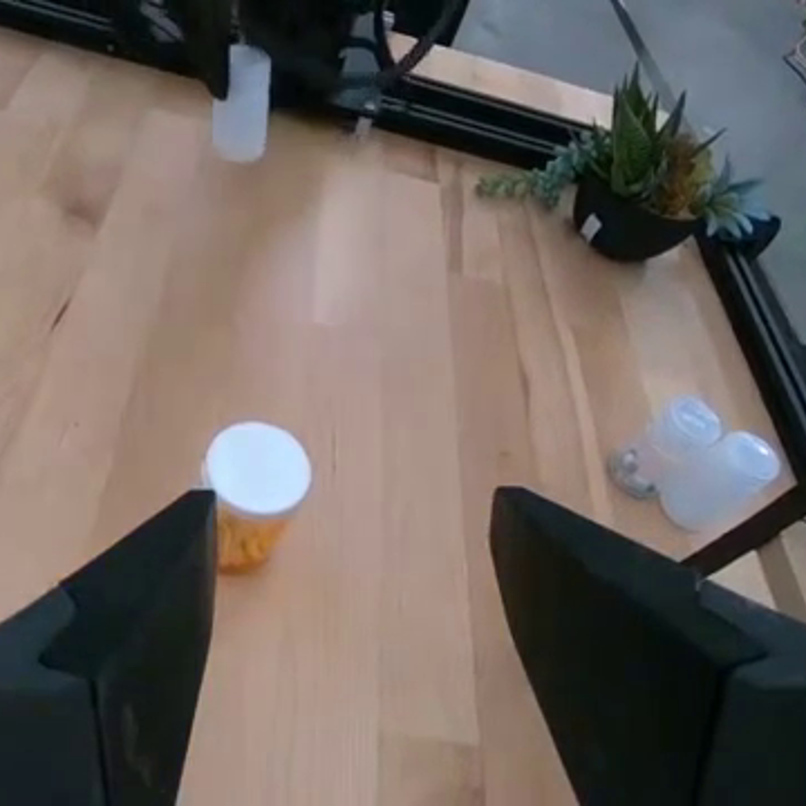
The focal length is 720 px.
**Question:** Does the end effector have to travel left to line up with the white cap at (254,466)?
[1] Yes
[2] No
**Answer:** [1] Yes

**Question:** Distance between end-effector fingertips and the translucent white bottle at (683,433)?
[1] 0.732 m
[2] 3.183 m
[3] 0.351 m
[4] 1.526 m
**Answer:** [3] 0.351 m

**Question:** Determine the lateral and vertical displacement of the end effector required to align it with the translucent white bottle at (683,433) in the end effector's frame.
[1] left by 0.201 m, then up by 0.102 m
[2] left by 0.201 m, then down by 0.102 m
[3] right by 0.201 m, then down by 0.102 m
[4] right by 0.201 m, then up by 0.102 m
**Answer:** [3] right by 0.201 m, then down by 0.102 m

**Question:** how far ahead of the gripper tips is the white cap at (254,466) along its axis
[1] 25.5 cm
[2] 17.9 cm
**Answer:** [2] 17.9 cm

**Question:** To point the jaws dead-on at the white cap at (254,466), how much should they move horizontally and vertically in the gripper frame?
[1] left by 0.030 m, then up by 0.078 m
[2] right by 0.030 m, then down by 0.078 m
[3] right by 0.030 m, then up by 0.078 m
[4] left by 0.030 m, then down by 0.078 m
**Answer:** [4] left by 0.030 m, then down by 0.078 m

